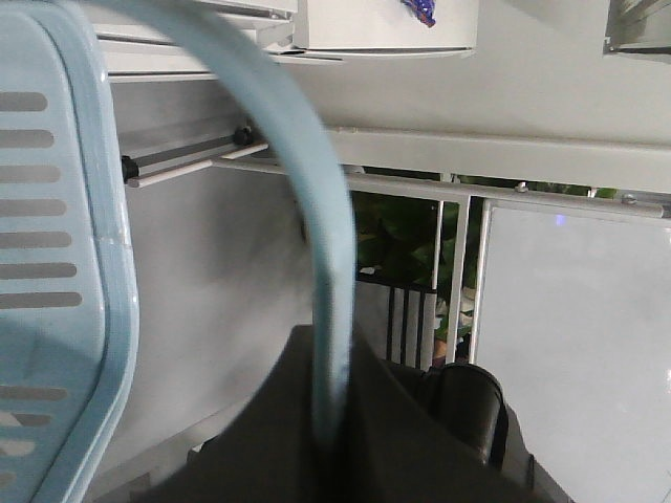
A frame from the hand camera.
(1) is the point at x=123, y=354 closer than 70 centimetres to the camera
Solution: Yes
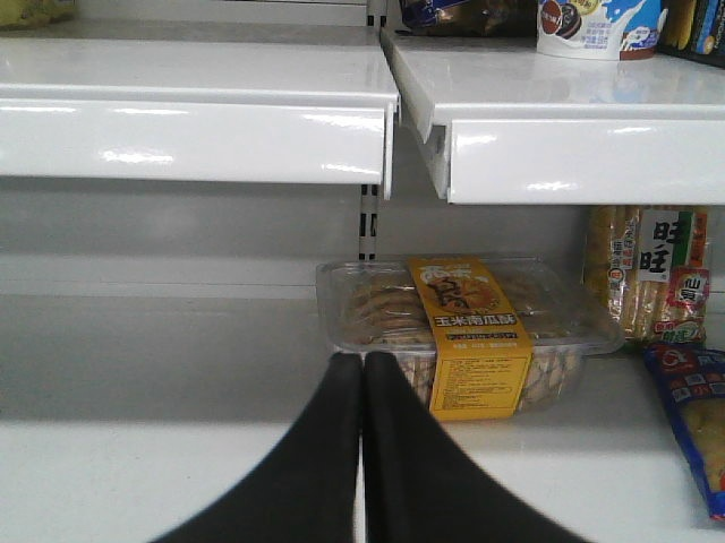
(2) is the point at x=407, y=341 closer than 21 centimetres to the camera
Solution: No
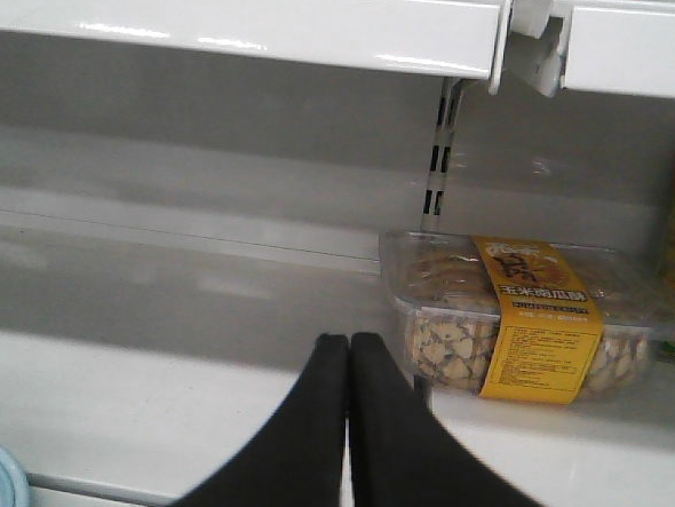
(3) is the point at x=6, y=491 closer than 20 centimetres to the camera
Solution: No
